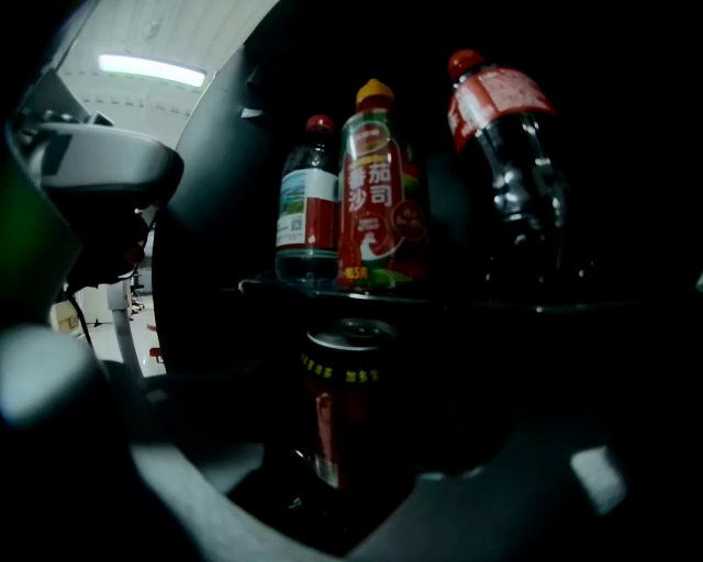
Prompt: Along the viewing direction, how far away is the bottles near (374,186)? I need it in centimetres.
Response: In this image, the depth of the bottles near (374,186) is roughly 7.1cm.

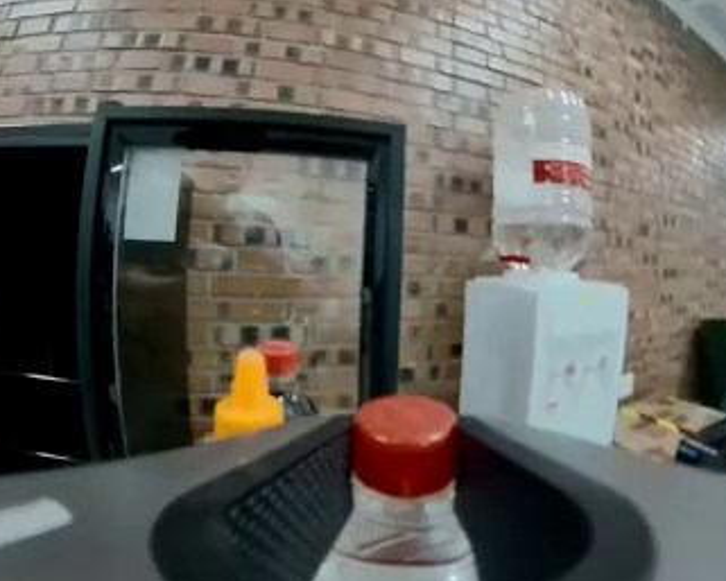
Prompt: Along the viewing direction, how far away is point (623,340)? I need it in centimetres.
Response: In this image, the depth of point (623,340) is roughly 65.8cm.

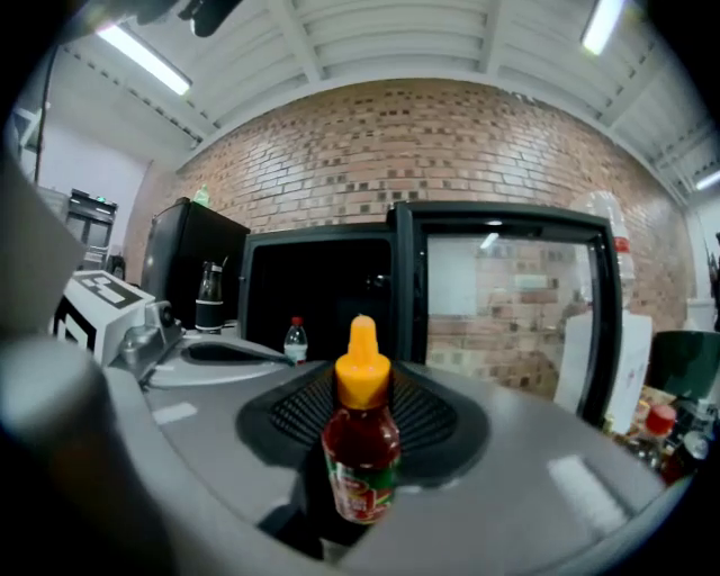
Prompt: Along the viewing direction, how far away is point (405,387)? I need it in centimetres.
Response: In this image, the depth of point (405,387) is roughly 7.6cm.

